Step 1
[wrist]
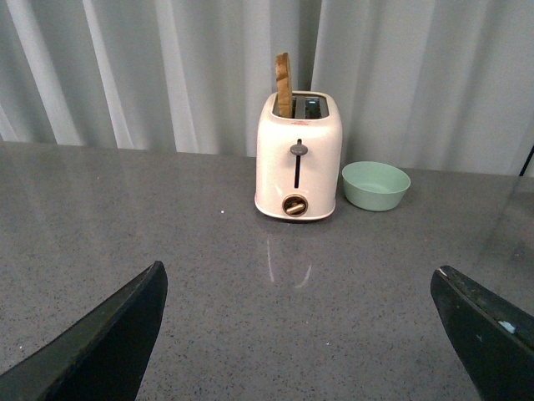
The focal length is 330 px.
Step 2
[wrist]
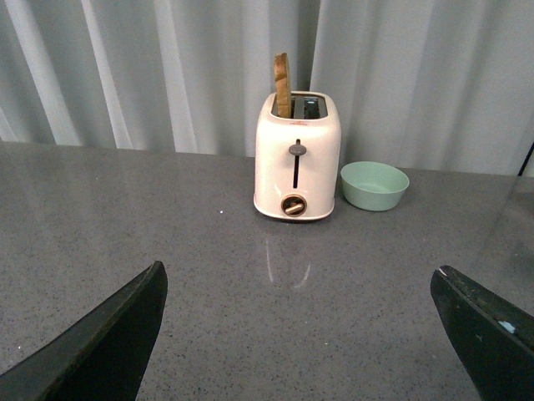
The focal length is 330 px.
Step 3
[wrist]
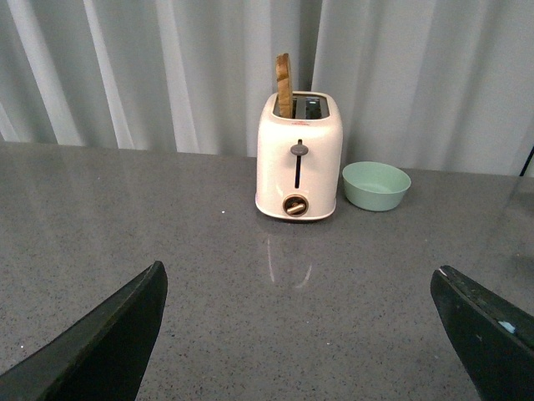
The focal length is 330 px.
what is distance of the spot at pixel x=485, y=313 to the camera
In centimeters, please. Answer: 7.8
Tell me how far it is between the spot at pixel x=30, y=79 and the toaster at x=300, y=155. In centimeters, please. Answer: 69.8
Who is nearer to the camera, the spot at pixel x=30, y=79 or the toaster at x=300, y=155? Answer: toaster at x=300, y=155
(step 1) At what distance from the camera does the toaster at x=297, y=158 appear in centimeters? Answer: 47.2
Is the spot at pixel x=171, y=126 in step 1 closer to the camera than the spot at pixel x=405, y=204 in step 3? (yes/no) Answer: no
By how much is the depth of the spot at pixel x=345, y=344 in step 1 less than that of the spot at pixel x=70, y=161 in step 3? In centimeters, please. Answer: 39.4
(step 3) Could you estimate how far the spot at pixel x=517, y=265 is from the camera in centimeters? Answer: 47.3
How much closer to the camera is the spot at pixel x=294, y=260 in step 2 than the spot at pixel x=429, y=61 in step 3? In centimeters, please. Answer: 15.0
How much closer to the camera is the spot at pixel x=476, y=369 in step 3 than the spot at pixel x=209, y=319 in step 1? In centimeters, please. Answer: 30.1
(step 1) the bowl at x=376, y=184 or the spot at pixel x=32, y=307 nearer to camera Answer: spot at pixel x=32, y=307
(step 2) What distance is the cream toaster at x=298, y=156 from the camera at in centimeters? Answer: 47.0
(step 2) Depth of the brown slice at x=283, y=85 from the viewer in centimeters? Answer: 50.4
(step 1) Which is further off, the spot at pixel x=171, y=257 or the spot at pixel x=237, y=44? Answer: spot at pixel x=237, y=44
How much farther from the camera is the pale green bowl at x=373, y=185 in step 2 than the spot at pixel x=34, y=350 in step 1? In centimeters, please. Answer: 31.0
